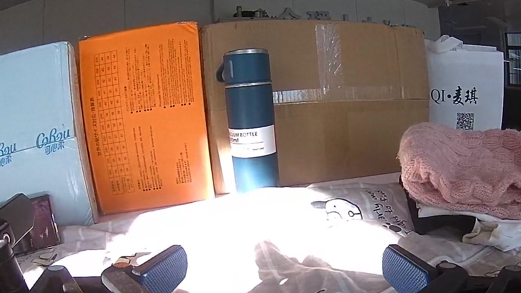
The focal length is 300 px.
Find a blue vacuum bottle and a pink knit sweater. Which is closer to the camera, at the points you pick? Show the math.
Blue vacuum bottle: at (244, 72), depth: about 36.3 cm
Pink knit sweater: at (506, 174), depth: about 23.7 cm
Compare the depths: 23.7 < 36.3
Closer: pink knit sweater
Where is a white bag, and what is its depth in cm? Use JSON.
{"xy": [465, 76], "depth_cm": 53.2}
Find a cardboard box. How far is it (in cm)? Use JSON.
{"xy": [143, 103], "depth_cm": 40.1}
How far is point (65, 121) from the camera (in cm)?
32.3
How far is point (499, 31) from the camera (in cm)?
396.0
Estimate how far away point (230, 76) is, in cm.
36.8
